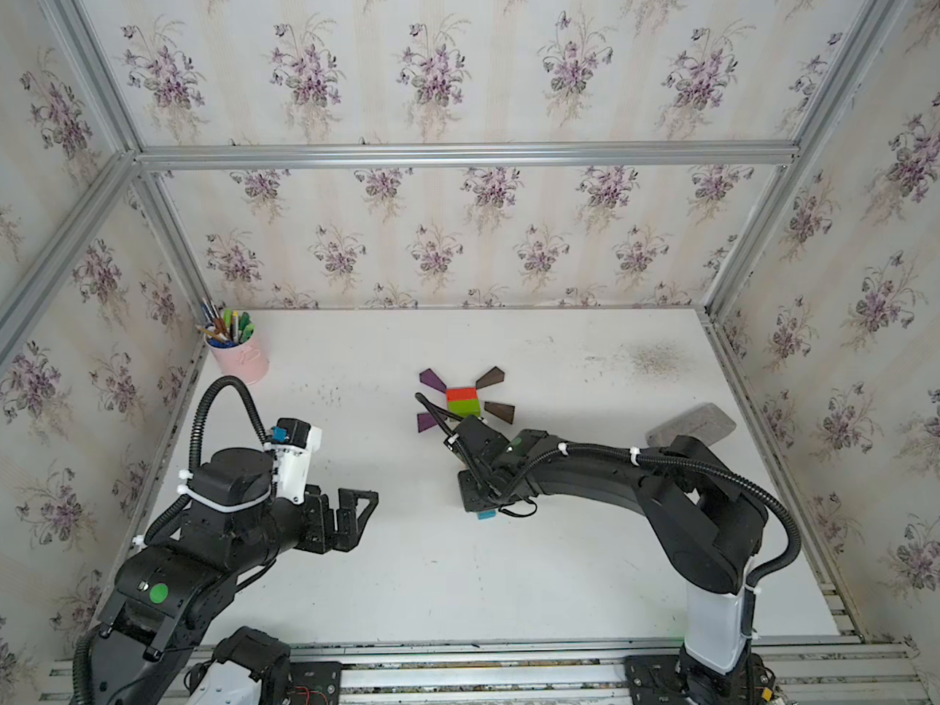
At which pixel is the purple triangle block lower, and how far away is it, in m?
(429, 377), 1.077 m
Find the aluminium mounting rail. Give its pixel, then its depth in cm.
(561, 685), 76.2 cm
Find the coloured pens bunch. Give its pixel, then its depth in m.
(224, 328), 1.043 m
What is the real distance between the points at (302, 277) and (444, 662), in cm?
82.5
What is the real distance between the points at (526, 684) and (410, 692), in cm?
16.5
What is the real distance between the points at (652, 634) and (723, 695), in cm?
14.5
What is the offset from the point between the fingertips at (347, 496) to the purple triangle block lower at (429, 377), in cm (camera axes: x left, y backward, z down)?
-9.1, -39.2, -14.2
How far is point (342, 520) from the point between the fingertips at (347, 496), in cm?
9.9
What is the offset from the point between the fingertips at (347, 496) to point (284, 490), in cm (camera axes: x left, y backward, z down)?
5.1, 9.5, -3.1
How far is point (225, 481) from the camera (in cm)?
47.0
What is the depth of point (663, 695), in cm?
73.5
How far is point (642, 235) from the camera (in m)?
1.141
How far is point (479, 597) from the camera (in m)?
0.829
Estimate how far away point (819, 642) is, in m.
0.807
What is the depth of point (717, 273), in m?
1.210
